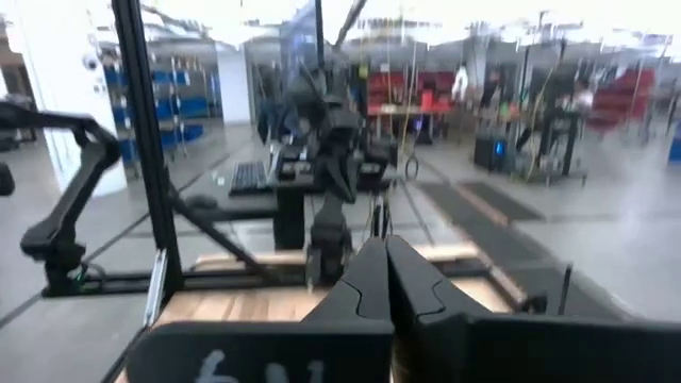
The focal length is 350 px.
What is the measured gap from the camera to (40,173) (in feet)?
16.42

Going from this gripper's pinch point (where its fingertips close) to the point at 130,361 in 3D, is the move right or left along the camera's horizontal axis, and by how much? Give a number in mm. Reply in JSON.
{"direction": "left", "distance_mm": 33}

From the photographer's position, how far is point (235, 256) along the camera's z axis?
30.58 inches

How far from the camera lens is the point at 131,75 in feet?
2.13

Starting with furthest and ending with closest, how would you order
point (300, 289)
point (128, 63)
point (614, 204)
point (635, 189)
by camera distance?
1. point (635, 189)
2. point (614, 204)
3. point (300, 289)
4. point (128, 63)

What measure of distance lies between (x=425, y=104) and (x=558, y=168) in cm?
219.2

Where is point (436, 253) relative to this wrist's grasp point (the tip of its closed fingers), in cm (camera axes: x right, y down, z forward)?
(23.6, 14.3, 81.7)

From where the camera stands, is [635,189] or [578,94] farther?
[578,94]

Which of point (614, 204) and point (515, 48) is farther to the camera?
point (515, 48)

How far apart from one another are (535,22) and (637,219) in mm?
3090

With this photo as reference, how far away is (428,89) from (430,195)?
2097mm

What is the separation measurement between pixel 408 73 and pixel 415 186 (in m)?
1.97

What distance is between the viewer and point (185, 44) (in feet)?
15.93

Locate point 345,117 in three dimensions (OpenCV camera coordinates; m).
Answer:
(0.000, -0.121, 0.547)

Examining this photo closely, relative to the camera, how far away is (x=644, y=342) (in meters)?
0.04

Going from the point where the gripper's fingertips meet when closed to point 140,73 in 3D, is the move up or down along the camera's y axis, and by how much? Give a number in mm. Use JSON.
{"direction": "up", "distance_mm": 248}

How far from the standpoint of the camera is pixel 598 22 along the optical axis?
185.19 inches

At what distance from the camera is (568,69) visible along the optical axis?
4.93 m

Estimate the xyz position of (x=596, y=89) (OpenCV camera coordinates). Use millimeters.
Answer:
(3692, -1528, 5003)

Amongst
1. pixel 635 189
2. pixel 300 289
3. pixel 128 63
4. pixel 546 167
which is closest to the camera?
pixel 128 63

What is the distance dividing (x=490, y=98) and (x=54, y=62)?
570.6cm

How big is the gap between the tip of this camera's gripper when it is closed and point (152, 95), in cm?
73.0

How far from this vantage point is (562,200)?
4027 mm

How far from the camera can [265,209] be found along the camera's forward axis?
45.48 inches

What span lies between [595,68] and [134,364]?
635.4cm

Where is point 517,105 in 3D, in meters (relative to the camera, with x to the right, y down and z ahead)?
(2.672, -1.363, 5.303)
